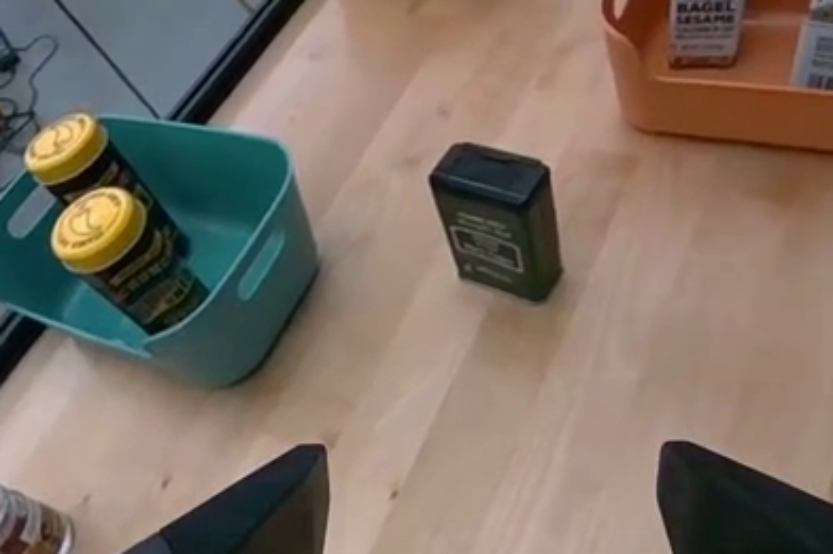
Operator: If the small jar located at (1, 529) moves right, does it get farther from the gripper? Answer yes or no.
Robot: no
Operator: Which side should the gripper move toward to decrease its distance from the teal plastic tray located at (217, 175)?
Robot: left
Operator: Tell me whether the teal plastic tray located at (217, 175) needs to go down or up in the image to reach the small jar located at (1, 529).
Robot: down
